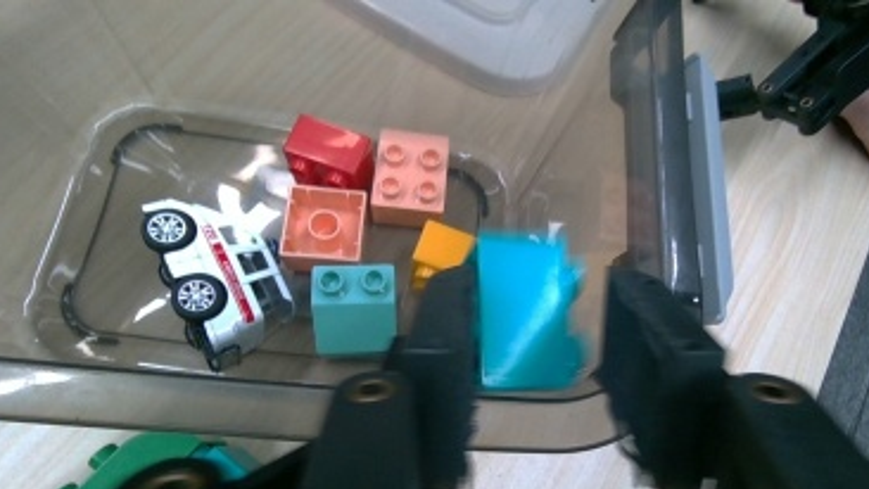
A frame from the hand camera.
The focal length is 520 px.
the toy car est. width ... 38 mm
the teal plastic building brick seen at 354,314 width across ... 31 mm
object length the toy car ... 57 mm
